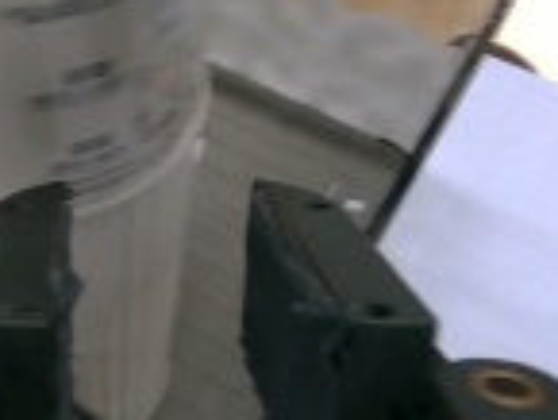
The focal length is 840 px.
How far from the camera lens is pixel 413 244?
263 mm

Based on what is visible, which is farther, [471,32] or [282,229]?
[471,32]

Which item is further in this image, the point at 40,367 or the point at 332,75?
the point at 332,75

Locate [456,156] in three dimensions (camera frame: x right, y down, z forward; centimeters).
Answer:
(5.4, -1.7, 28.5)

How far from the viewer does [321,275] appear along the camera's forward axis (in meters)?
0.087

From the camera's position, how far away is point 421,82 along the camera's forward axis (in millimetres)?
259

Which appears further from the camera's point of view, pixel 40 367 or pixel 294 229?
pixel 294 229

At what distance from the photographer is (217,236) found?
253 millimetres

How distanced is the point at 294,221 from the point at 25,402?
1.51 inches

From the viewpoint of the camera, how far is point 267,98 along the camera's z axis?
28.4 cm

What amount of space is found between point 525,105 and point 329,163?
2.86 inches

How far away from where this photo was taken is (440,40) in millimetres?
248

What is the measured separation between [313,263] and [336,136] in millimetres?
193

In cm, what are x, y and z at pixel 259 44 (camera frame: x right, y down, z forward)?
(-0.7, -5.3, 27.5)

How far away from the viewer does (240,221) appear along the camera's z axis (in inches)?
10.12

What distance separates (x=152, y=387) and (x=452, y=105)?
95 millimetres

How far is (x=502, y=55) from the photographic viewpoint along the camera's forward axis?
1.112 ft
